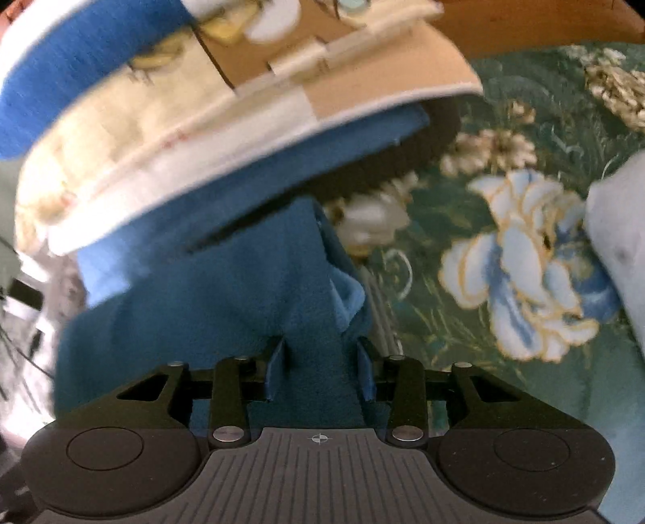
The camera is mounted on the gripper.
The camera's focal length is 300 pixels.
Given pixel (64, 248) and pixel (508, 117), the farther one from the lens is pixel (508, 117).
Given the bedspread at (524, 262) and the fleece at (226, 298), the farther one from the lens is the bedspread.
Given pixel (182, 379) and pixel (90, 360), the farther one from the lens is pixel (90, 360).
